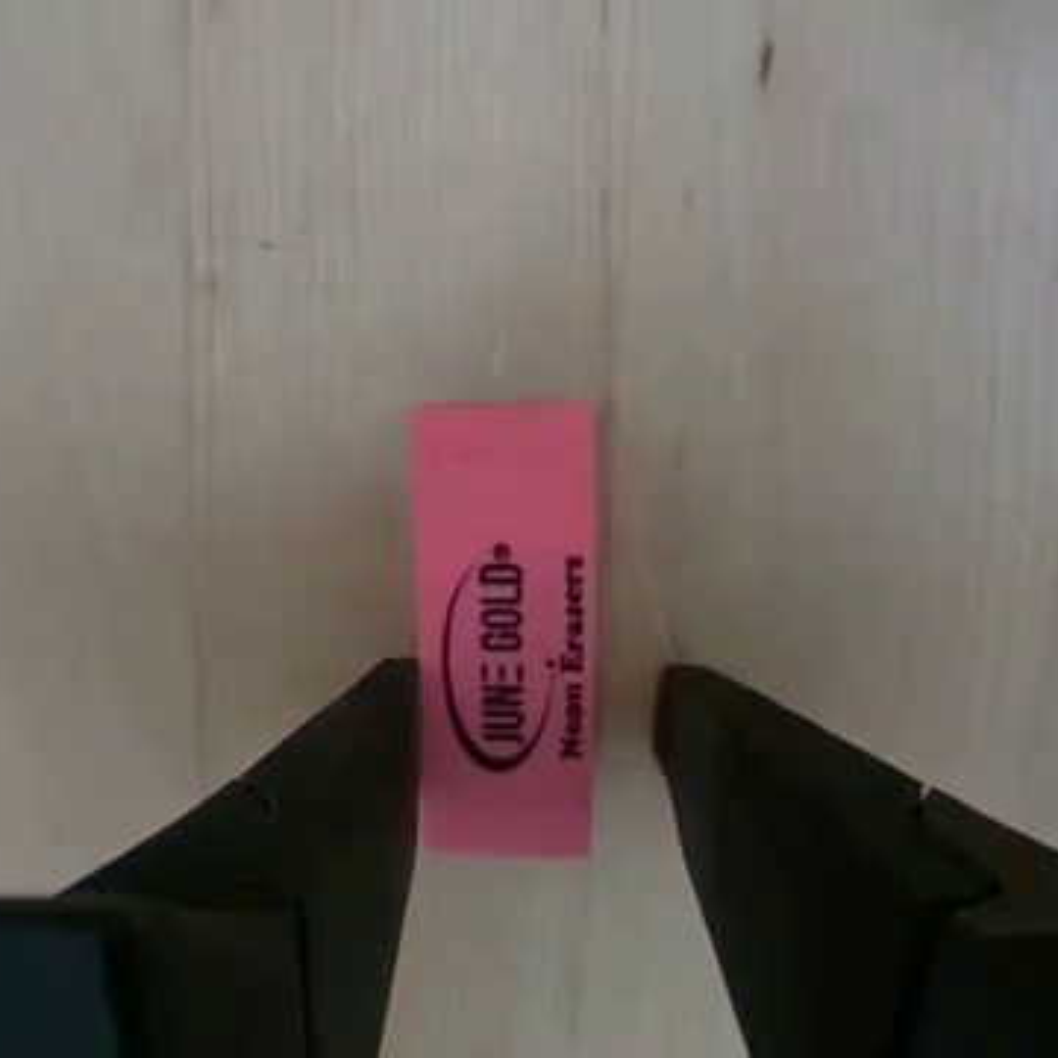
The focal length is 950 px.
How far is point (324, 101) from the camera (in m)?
0.096
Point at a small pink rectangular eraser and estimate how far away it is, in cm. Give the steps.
Pixel: (504, 480)
Edge pixels: (505, 404), (505, 853)
Span in the image = 853 - 404 = 449 px
Real span ~ 4.4 cm
Depth = focal length * real span / span in the image = 950 * 4.4 / 449 = 9.3 cm
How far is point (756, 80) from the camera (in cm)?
9.2
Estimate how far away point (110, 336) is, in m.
0.101
